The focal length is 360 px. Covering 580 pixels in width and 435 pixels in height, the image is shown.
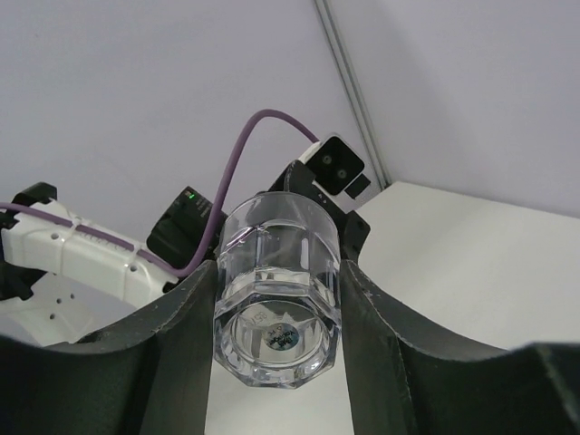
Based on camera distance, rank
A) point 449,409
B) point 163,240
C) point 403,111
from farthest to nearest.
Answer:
point 403,111 > point 163,240 > point 449,409

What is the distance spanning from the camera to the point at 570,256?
54.4 centimetres

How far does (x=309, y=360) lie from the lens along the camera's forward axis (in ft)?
0.418

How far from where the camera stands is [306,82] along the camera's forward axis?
0.876 m

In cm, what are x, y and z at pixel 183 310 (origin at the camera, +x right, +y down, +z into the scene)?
(-2.8, 2.3, 9.2)

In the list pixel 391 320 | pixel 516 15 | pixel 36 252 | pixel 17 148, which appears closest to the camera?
pixel 391 320

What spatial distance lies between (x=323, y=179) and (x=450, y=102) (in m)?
0.524

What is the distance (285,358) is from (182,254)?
0.750 ft

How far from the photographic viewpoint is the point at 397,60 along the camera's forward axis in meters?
0.756

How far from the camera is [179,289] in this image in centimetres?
10.8

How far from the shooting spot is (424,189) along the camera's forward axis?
89.4cm

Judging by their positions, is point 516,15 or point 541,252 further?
point 541,252

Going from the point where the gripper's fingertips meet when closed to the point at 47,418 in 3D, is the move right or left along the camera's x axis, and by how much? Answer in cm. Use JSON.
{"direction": "left", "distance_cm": 2.5}

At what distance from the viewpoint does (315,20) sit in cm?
84.6

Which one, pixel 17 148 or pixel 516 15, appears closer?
pixel 516 15

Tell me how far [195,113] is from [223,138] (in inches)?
3.21

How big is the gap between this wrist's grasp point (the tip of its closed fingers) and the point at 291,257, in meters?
0.020

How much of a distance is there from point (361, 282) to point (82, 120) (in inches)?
29.54

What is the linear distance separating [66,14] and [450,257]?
83.3cm

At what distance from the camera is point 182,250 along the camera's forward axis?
0.331 metres

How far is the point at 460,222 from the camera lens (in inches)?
28.60

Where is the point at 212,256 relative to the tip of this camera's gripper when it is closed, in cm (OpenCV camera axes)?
(-6.7, 1.3, 17.5)

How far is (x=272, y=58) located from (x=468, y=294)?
0.649 m

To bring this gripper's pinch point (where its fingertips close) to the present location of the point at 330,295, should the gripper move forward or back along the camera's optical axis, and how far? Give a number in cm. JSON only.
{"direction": "back", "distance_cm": 2.2}

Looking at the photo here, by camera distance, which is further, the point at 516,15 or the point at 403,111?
the point at 403,111

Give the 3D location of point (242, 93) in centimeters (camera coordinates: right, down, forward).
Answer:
(-10.9, -29.1, 81.4)

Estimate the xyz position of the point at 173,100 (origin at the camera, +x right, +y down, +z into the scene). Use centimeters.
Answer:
(-24.9, -25.7, 75.4)
